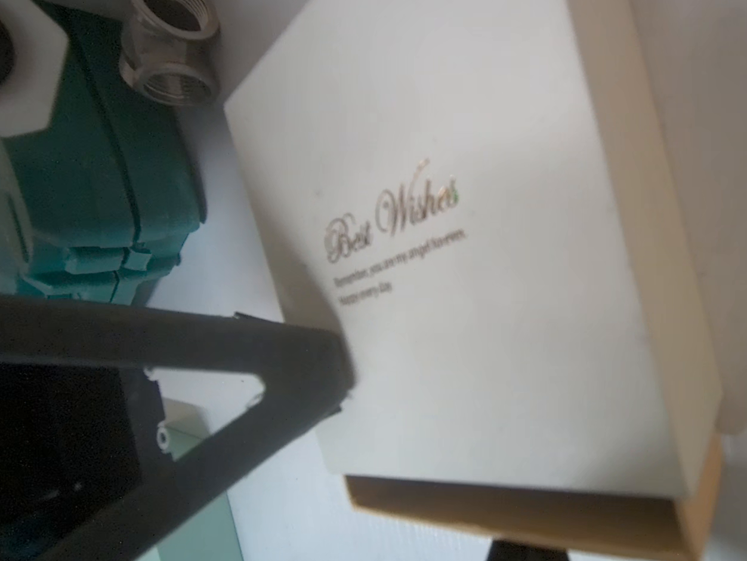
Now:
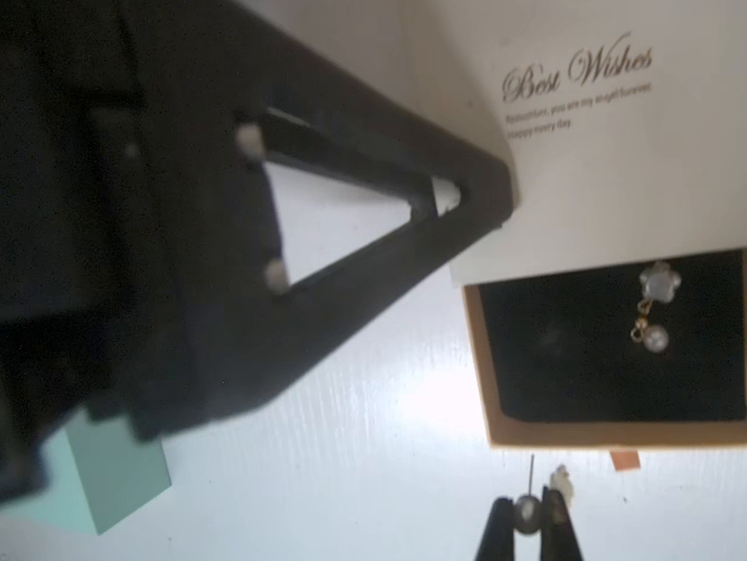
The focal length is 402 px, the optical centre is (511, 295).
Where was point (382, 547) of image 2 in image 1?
out of view
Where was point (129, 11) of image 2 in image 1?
moved
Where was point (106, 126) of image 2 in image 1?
moved
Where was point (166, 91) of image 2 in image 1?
moved
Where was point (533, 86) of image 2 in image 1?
[349, 242]
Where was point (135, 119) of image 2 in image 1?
moved
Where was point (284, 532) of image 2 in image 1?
out of view
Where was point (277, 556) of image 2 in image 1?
out of view
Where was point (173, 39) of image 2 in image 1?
moved
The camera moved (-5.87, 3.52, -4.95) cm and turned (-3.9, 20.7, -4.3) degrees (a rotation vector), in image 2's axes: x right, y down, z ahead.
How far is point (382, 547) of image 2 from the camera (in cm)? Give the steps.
Same point in image 1: out of view, so can't triangulate
Depth ~ 19.9 cm
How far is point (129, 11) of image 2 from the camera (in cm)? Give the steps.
Same point in image 1: it moved, so can't triangulate
Depth ~ 5.6 cm
